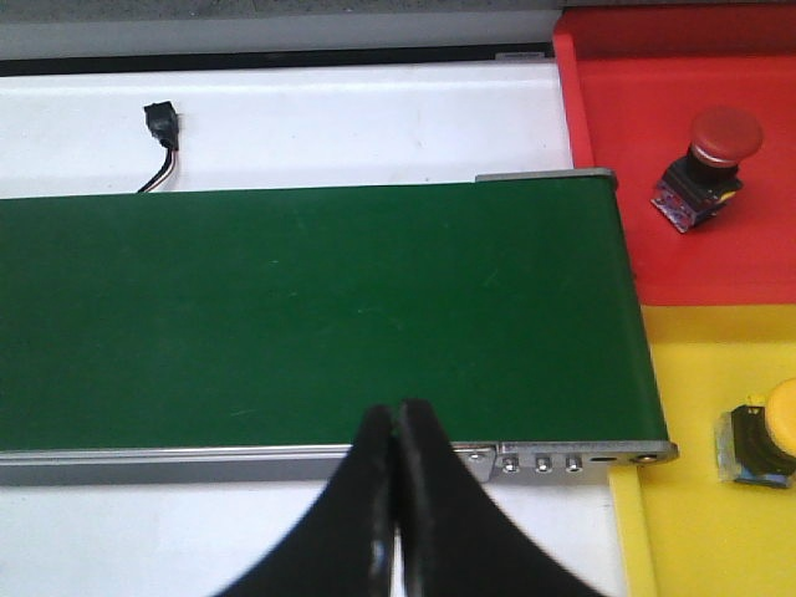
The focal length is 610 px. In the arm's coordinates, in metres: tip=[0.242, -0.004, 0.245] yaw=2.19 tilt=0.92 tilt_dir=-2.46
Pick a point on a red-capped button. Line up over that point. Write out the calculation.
Red-capped button: at (725, 133)
Where the gripper would land: (442, 569)
Offset right in the picture ≈ 0.169 m
Offset up in the picture ≈ 0.217 m
Picture right, in the arm's axes = (cos(yaw), sin(yaw)) = (cos(2.19), sin(2.19)) = (-0.580, 0.814)
Picture up, in the arm's axes = (-sin(yaw), cos(yaw)) = (-0.814, -0.580)
Move = offset right · picture right + offset up · picture up = 0.169 · (-0.580, 0.814) + 0.217 · (-0.814, -0.580) = (-0.275, 0.012) m
Goal = tip + move = (0.242, -0.004) + (-0.275, 0.012) = (-0.033, 0.008) m
Length of the move = √((-0.275)² + 0.012²) = 0.275 m
Lined up before the move (within 0.02 m)? 0.275 ≥ 0.02, so no
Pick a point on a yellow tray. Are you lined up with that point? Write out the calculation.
Yellow tray: at (700, 535)
Where the gripper would land: (442, 569)
Offset right in the picture ≈ 0.131 m
Offset up in the picture ≈ 0.021 m
Picture right, in the arm's axes = (cos(yaw), sin(yaw)) = (cos(2.19), sin(2.19)) = (-0.580, 0.814)
Picture up, in the arm's axes = (-sin(yaw), cos(yaw)) = (-0.814, -0.580)
Move = offset right · picture right + offset up · picture up = 0.131 · (-0.580, 0.814) + 0.021 · (-0.814, -0.580) = (-0.093, 0.094) m
Goal = tip + move = (0.242, -0.004) + (-0.093, 0.094) = (0.149, 0.090) m
Length of the move = √((-0.093)² + 0.094²) = 0.132 m
Lined up (within 0.02 m)? 0.132 ≥ 0.02, so no
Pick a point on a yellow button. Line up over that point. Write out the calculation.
Yellow button: at (780, 407)
Where the gripper would land: (442, 569)
Offset right in the picture ≈ 0.152 m
Offset up in the picture ≈ 0.061 m
Picture right, in the arm's axes = (cos(yaw), sin(yaw)) = (cos(2.19), sin(2.19)) = (-0.580, 0.814)
Picture up, in the arm's axes = (-sin(yaw), cos(yaw)) = (-0.814, -0.580)
Move = offset right · picture right + offset up · picture up = 0.152 · (-0.580, 0.814) + 0.061 · (-0.814, -0.580) = (-0.138, 0.088) m
Goal = tip + move = (0.242, -0.004) + (-0.138, 0.088) = (0.104, 0.084) m
Length of the move = √((-0.138)² + 0.088²) = 0.164 m
Lined up before the move (within 0.02 m)? 0.164 ≥ 0.02, so no
